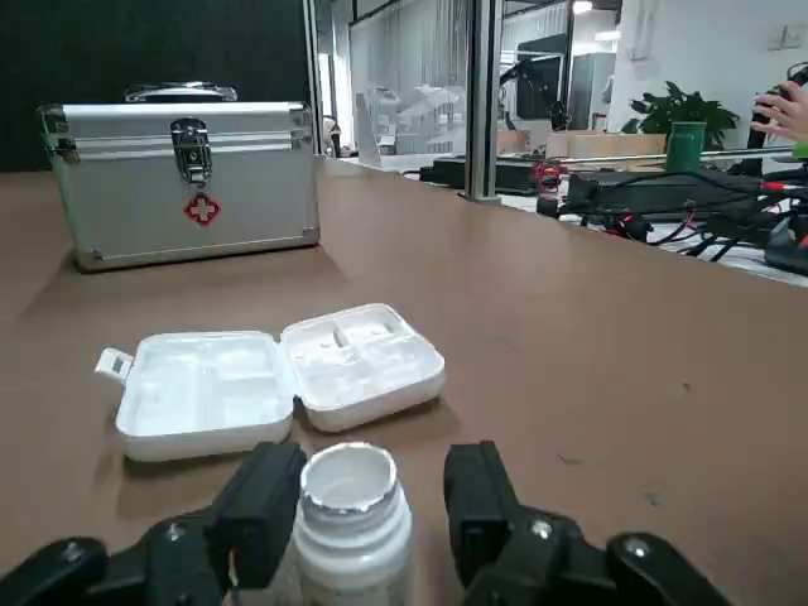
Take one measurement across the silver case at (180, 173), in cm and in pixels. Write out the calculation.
Real span ≈ 15.5 cm
Edges: (174, 103), (189, 259)
Span in the image = sqrt((189 - 174)^2 + (259 - 103)^2) = 157 px
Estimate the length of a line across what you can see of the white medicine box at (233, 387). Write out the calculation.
Real span ≈ 15.3 cm
Edges: (120, 404), (442, 358)
Span in the image = sqrt((442 - 120)^2 + (404 - 358)^2) = 325 px
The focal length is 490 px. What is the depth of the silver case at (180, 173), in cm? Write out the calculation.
Distance = focal length * real span / span in the image = 490 * 15.5 / 157 = 48.4 cm
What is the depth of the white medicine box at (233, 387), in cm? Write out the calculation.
Distance = focal length * real span / span in the image = 490 * 15.3 / 325 = 23.1 cm
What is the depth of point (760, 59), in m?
3.216
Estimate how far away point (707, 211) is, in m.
0.628
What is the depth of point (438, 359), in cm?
25.5
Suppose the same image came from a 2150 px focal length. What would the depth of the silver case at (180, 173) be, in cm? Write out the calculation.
Distance = focal length * real span / span in the image = 2150 * 15.5 / 157 = 212.3 cm
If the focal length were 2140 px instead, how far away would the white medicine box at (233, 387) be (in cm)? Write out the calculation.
Distance = focal length * real span / span in the image = 2140 * 15.3 / 325 = 100.7 cm
